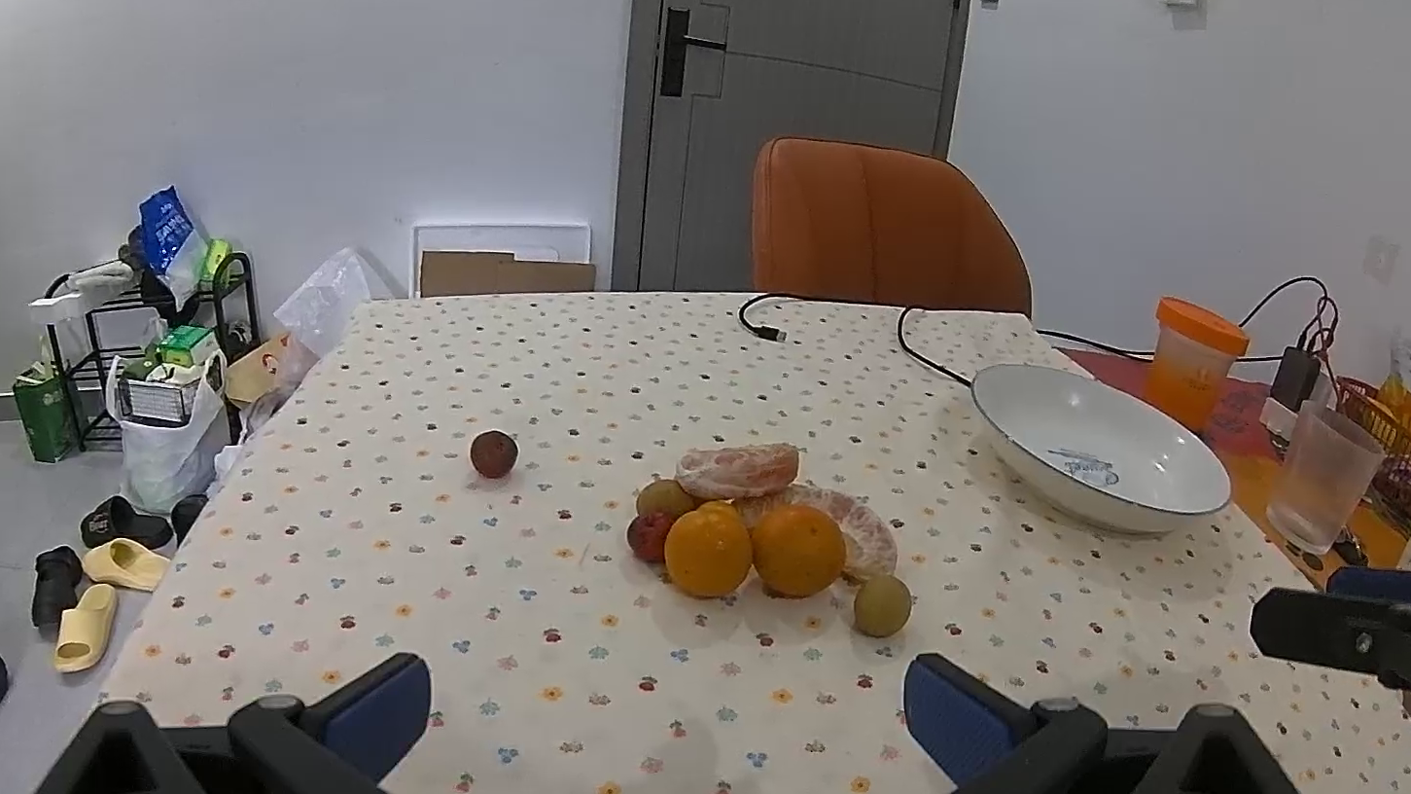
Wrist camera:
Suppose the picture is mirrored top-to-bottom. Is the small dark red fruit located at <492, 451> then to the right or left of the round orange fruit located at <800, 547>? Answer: Left
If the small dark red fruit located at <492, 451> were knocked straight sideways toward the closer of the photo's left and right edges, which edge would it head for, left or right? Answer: Left
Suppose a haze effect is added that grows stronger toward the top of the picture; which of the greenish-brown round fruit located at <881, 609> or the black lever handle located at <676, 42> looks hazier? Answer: The black lever handle
